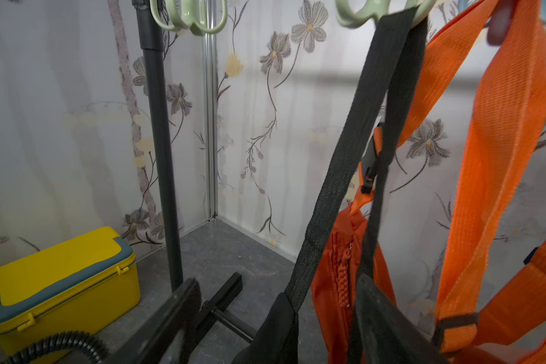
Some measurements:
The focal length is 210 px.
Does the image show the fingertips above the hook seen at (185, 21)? no
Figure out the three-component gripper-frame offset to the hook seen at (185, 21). 9.3cm left / 12.1cm up / 19.3cm forward
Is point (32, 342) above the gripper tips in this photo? no
